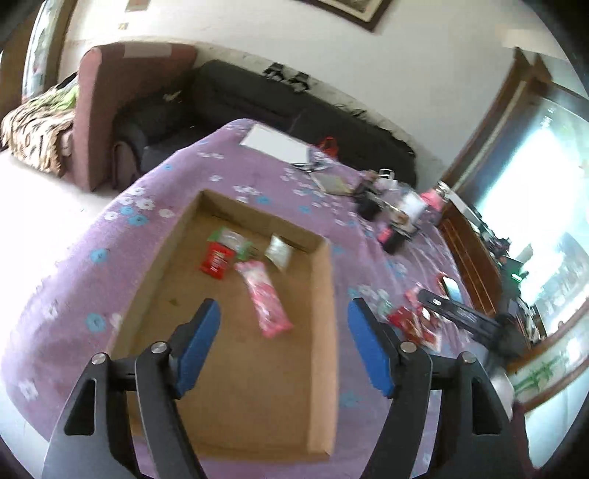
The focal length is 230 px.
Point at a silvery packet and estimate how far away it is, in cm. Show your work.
Pixel: (279, 251)
Edge pixels: (269, 245), (289, 261)
Size in the image = sqrt((289 - 269)^2 + (261 - 245)^2) = 26 px
Physical size: about 3.7 cm
Distance from the camera = focal length * physical size / size in the image = 230 * 3.7 / 26 = 32.7 cm
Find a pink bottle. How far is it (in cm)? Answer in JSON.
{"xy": [434, 199], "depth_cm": 61.6}
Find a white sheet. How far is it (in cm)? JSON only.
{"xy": [276, 142], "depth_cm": 62.6}
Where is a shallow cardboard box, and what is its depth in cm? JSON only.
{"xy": [324, 295], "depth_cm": 29.0}
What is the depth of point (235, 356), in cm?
20.6
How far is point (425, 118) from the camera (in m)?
1.41
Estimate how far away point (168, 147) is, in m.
1.04
